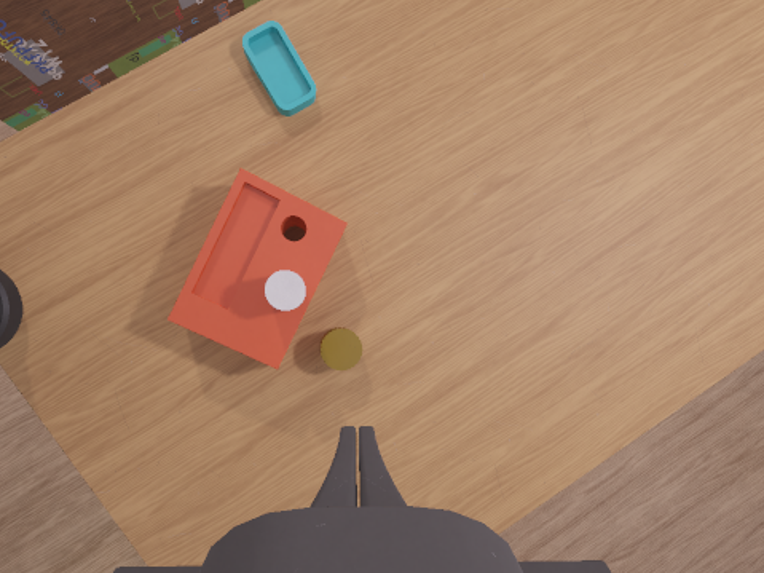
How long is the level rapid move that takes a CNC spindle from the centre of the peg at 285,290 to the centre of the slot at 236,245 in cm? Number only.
6
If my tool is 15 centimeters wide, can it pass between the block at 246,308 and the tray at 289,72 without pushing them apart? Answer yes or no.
No.
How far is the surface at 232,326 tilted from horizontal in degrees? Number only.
0
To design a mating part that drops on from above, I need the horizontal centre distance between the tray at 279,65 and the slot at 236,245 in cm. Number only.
18
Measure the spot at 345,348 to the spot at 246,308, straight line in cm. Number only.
10
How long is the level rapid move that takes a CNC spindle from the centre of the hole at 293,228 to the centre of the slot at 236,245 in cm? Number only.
5
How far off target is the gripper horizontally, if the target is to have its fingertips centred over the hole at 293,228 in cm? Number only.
12
